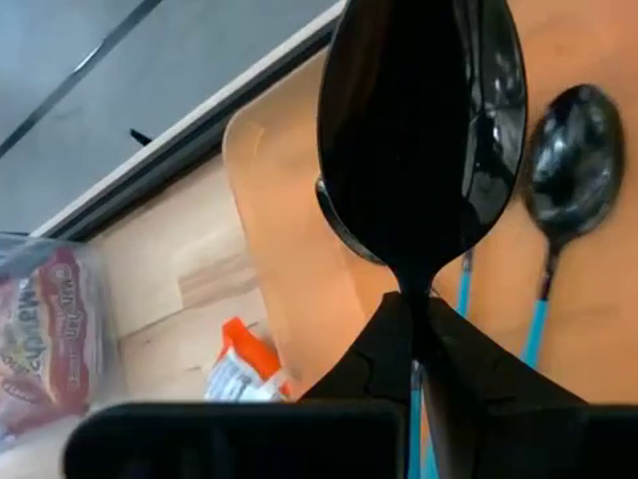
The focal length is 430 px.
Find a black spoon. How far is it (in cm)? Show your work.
Position in the image: (423, 127)
Edges: (323, 178), (515, 178)
Apparent size = 515 - 323 = 192 px
Actual size ≈ 4.1 cm
Depth = focal length × actual size / apparent size = 430 × 4.1 / 192 = 9.2 cm
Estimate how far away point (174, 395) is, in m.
0.328
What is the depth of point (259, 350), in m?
0.268
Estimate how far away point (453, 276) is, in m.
0.224
